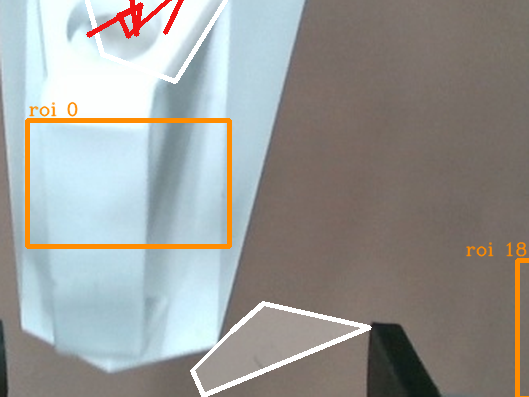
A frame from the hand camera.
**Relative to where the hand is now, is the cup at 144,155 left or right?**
left

